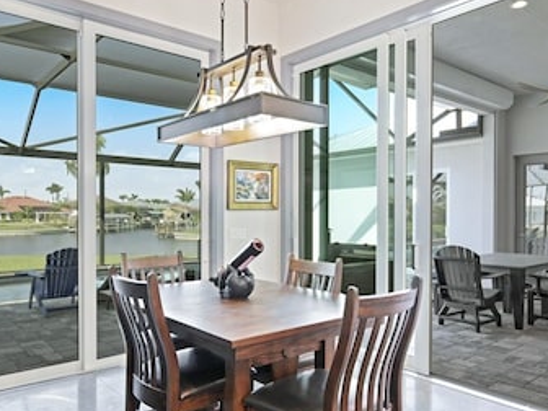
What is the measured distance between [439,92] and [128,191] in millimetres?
5161

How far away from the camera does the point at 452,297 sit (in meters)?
5.29

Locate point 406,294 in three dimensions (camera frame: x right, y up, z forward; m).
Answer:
(0.45, -0.30, 1.58)

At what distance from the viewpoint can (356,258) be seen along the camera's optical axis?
14.3ft

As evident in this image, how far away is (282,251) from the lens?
4.91 meters

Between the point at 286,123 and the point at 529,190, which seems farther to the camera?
the point at 529,190

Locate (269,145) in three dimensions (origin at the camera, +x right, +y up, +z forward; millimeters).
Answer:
(-39, 598, 4824)

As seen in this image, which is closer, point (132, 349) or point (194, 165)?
point (132, 349)

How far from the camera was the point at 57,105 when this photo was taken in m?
3.67

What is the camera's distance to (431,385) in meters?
3.42

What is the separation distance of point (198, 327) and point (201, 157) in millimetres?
2747

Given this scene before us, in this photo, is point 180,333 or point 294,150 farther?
point 294,150

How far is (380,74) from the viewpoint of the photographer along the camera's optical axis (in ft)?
13.1

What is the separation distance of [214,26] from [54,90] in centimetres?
154

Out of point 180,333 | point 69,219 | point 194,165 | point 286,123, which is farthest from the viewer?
point 194,165

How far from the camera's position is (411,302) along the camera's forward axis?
5.32 ft

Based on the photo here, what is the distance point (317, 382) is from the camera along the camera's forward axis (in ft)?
6.01

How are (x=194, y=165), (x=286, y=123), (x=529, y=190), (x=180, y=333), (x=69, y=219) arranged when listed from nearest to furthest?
(x=180, y=333), (x=286, y=123), (x=69, y=219), (x=194, y=165), (x=529, y=190)

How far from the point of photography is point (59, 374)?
141 inches

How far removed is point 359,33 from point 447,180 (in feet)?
19.3

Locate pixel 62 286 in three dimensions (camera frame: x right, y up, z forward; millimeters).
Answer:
(-1670, -643, 3731)

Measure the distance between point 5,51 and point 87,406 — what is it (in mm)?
2562

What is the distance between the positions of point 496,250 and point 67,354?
23.6 ft
